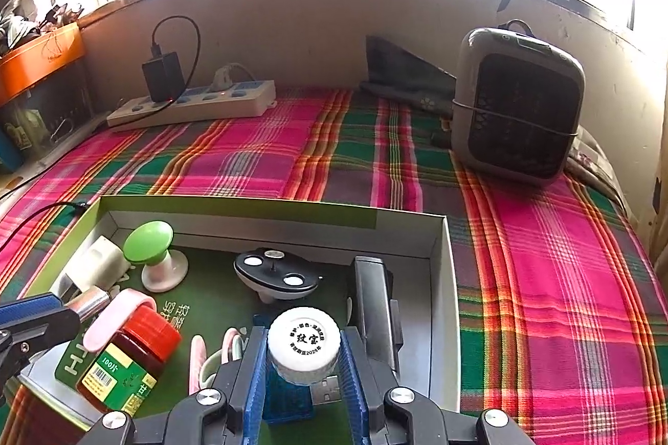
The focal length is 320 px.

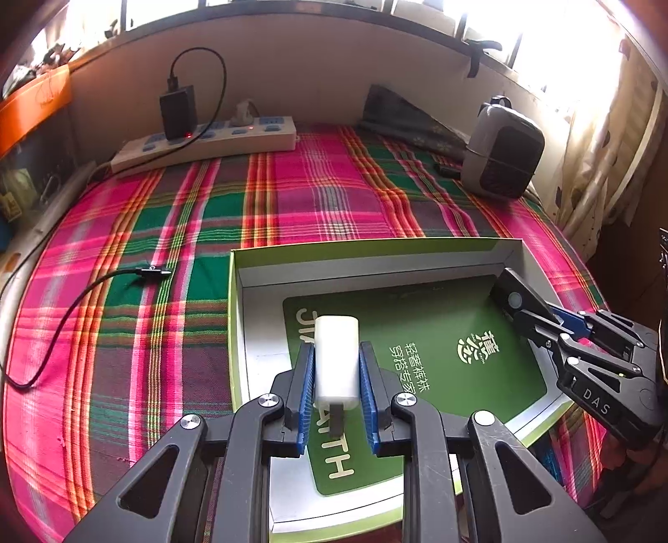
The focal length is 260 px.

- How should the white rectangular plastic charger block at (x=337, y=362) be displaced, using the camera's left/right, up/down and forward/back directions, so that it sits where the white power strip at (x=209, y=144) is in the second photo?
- Left: 15.1 centimeters / up: 20.1 centimeters / forward: 14.8 centimeters
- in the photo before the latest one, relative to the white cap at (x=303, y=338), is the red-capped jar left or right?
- Left
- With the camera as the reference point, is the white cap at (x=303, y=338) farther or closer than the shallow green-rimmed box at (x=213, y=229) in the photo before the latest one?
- Closer
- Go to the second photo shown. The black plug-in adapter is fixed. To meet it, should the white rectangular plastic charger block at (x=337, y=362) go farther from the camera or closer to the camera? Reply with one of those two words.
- Farther
